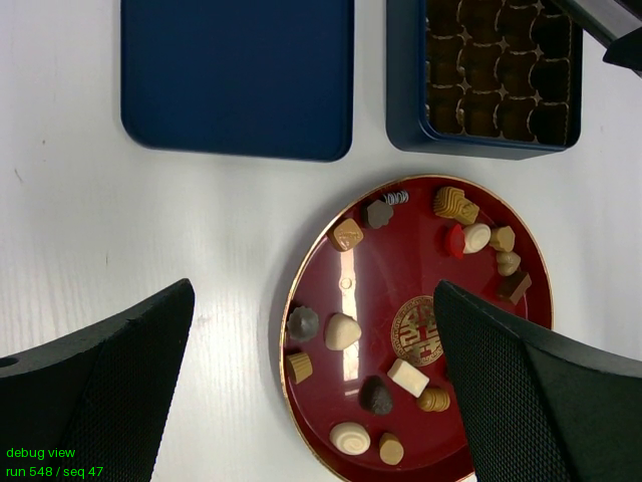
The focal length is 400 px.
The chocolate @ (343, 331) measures 34 mm across.
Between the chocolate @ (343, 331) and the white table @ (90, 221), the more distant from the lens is the chocolate.
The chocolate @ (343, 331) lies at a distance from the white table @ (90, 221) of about 219 mm.
